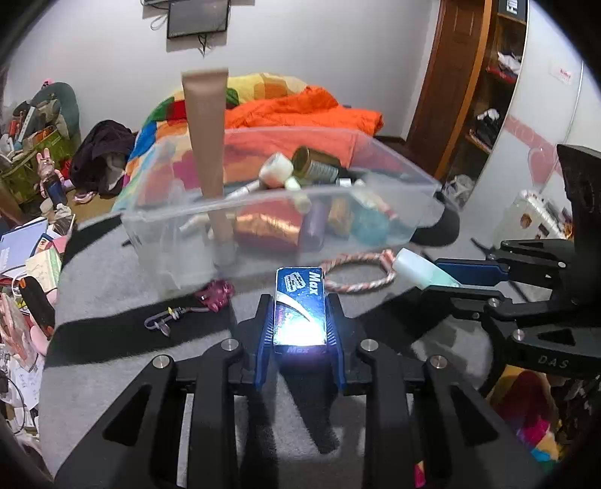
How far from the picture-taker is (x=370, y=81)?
5.426 ft

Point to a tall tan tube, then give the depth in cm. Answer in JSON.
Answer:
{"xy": [207, 151], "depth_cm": 11.8}

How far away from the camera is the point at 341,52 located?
138.0cm

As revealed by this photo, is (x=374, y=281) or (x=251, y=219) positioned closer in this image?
(x=251, y=219)

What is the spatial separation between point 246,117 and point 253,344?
597 millimetres

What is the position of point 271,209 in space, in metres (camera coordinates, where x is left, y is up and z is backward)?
(0.018, 0.021, -0.143)

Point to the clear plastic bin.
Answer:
(263,241)

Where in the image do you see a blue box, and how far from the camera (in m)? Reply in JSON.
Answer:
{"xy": [299, 306], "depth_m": 0.121}

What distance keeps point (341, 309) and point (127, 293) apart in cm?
16.5

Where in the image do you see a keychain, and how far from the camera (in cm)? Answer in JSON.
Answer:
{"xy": [216, 295], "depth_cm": 15.9}

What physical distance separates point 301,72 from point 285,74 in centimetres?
12.6

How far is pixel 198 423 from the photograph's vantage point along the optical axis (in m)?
0.04

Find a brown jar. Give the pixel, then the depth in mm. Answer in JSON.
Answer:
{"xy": [314, 169], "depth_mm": 261}

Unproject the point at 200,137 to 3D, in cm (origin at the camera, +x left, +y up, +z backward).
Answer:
(5.5, 5.8, -10.9)

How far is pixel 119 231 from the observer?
195 millimetres

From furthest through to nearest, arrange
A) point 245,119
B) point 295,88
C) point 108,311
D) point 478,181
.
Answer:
point 478,181 > point 295,88 > point 245,119 > point 108,311

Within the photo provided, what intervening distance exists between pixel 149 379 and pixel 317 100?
0.77 meters

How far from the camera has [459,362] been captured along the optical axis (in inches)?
5.11

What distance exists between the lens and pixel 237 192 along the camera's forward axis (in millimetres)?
246

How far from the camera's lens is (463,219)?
293mm

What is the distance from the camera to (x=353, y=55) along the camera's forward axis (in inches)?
55.81

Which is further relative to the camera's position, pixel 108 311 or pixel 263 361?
pixel 108 311
